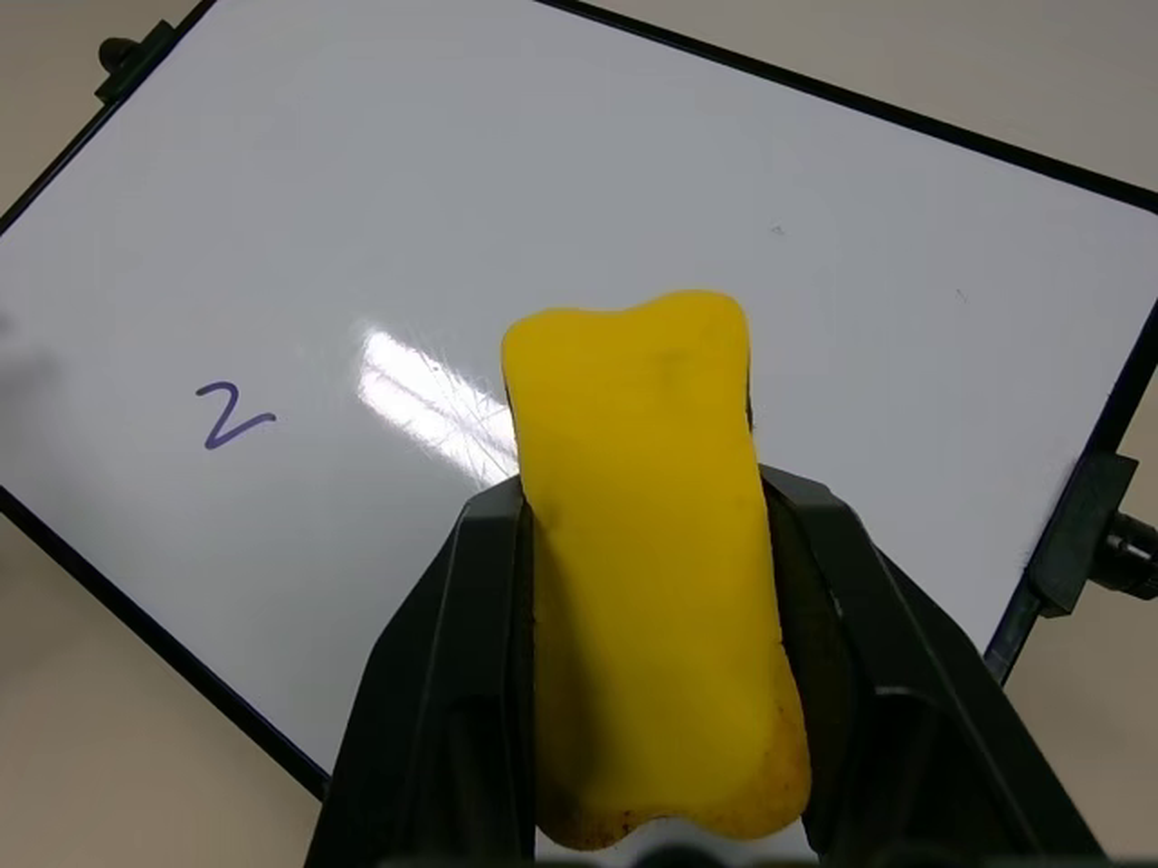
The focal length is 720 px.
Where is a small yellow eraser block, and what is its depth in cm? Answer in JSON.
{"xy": [670, 715], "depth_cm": 7.5}
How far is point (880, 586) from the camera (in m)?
0.069
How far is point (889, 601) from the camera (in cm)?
6.7
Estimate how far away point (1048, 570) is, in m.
0.130
